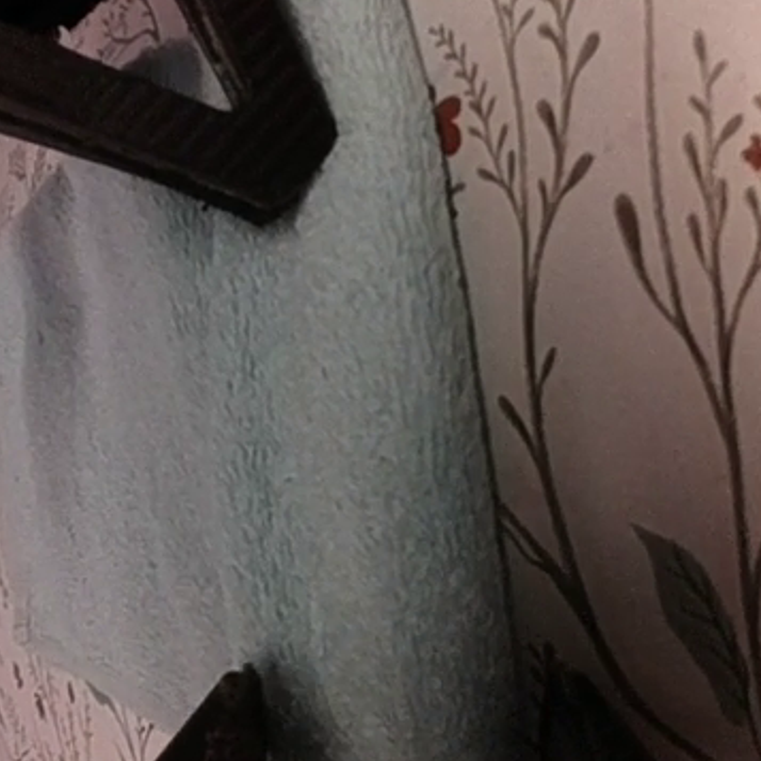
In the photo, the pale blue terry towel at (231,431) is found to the left of the gripper.
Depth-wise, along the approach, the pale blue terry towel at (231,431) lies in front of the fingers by 0.032 meters.
